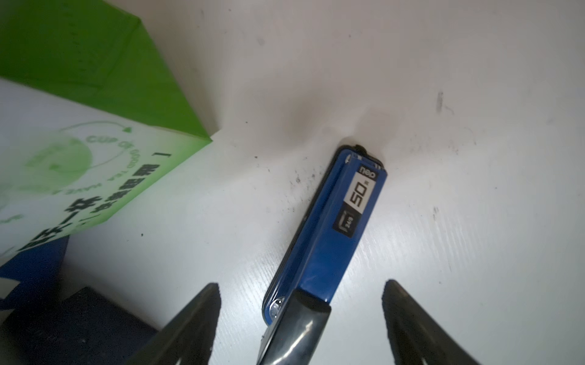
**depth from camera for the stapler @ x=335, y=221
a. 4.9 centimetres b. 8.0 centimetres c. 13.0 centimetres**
c

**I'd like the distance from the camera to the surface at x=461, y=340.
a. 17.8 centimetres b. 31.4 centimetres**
a

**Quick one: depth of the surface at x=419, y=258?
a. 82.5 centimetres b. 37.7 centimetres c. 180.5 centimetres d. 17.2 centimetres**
d

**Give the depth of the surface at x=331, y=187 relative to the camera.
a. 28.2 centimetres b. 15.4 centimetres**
b

